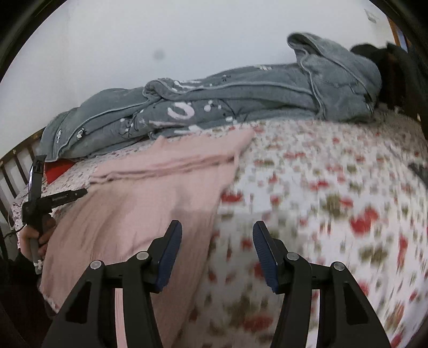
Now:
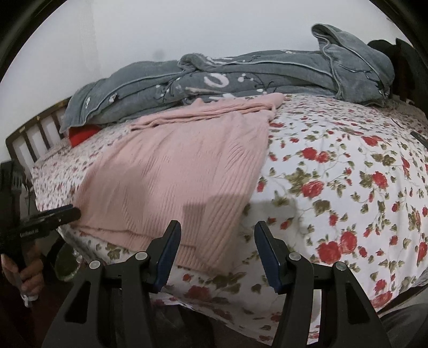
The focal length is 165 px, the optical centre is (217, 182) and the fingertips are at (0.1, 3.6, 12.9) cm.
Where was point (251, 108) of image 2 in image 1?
[208, 160]
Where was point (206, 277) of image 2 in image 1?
out of view
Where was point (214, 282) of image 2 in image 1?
out of view
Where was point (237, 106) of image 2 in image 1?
[191, 159]
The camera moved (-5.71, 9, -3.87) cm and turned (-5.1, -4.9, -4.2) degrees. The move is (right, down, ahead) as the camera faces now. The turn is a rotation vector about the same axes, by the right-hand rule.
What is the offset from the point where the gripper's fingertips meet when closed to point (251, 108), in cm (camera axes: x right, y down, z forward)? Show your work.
In image 1: (208, 160)
Lens distortion: too large to triangulate
Estimated depth ≈ 30.4 cm
Right of the camera ≈ 6.9 cm
Down from the camera ≈ -14.9 cm
From the fingertips = (right, down, depth) − fingertips = (6.9, -14.9, 30.4) − (0.1, 3.6, 12.9) = (6.8, -18.5, 17.5) cm
Between the fingers? no
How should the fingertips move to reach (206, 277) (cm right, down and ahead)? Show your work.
In image 1: out of view, so can't triangulate
Estimated depth ≈ 11.5 cm
Right of the camera ≈ -0.9 cm
Down from the camera ≈ 7.6 cm
From the fingertips = (right, down, depth) − fingertips = (-0.9, 7.6, 11.5) − (0.1, 3.6, 12.9) = (-1.0, 4.0, -1.4) cm
Between the fingers? no
